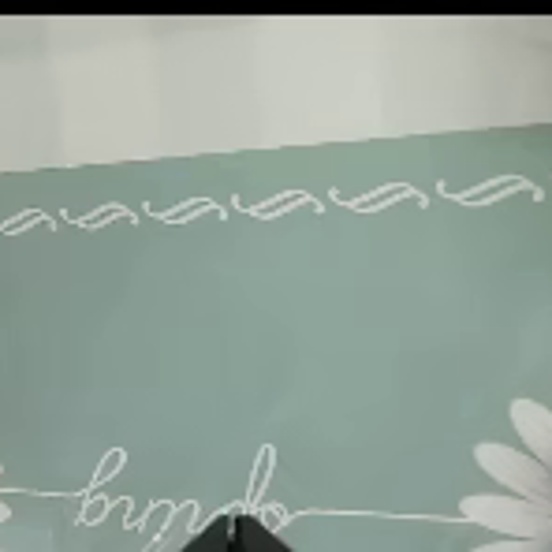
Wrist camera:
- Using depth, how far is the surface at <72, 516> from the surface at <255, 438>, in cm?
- Roughly 9.4 centimetres.
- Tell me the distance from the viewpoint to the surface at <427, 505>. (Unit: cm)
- About 30.0 centimetres from the camera.
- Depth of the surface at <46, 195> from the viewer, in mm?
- I'd estimate 325 millimetres.
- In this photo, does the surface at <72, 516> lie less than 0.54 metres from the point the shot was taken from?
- yep
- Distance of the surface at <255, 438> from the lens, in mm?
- Around 315 millimetres.
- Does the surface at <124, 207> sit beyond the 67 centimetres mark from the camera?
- nope
